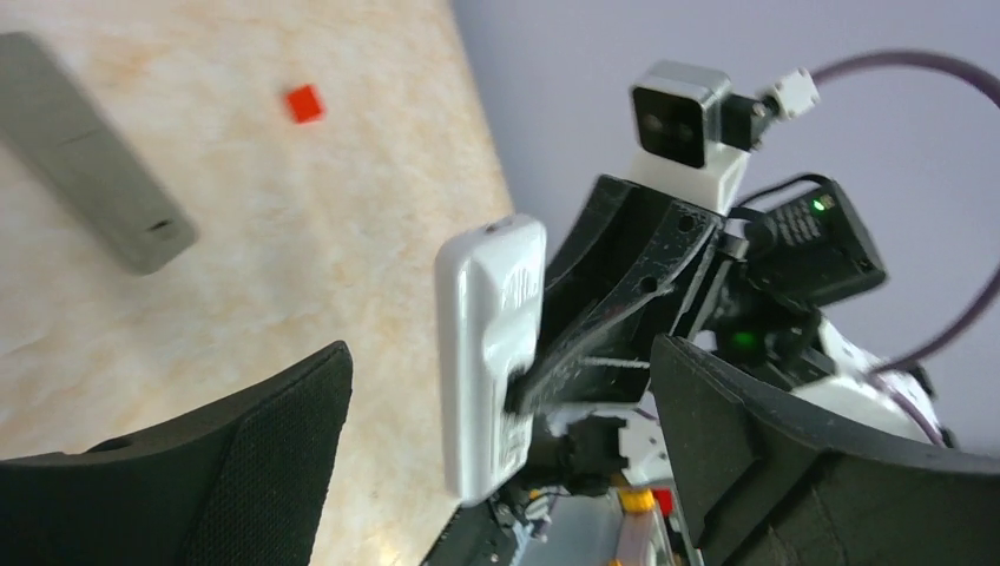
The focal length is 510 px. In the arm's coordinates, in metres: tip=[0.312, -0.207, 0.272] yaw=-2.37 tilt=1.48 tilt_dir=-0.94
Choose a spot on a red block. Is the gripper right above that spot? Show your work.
Red block: at (303, 99)
Going straight down, the gripper lands at: (79, 444)
Gap right in the image ≈ 0.044 m
Gap up in the image ≈ 0.291 m
Image right, in the arm's axes = (cos(yaw), sin(yaw)) = (cos(-2.37), sin(-2.37)) = (-0.717, -0.697)
Image up, in the arm's axes = (-sin(yaw), cos(yaw)) = (0.697, -0.717)
Move = gap right * image right + gap up * image up = 0.044 * (-0.717, -0.697) + 0.291 * (0.697, -0.717) = (0.171, -0.239) m
New position = tip + move = (0.312, -0.207) + (0.171, -0.239) = (0.483, -0.446) m
Distance to move = sqrt(0.171^2 + (-0.239)^2) = 0.294 m
Lined up (within 0.02 m)? 0.294 >= 0.02, so no
